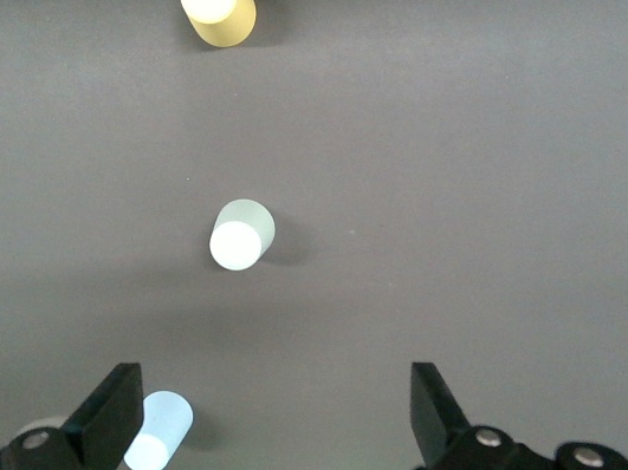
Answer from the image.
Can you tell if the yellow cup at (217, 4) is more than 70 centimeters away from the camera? No.
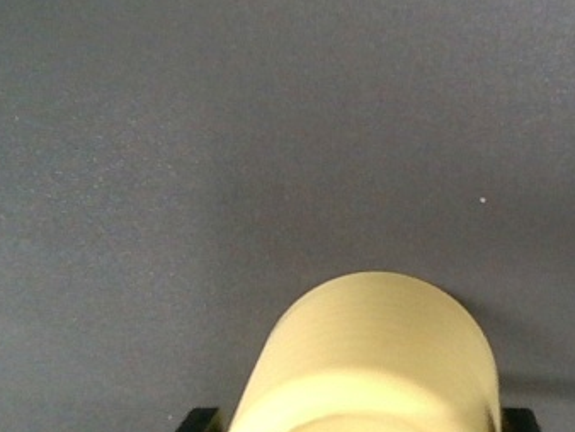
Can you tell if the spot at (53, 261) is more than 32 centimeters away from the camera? No.
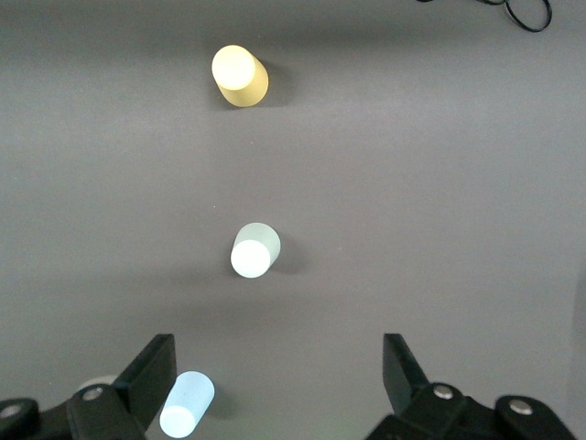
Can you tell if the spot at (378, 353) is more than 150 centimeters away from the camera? No.
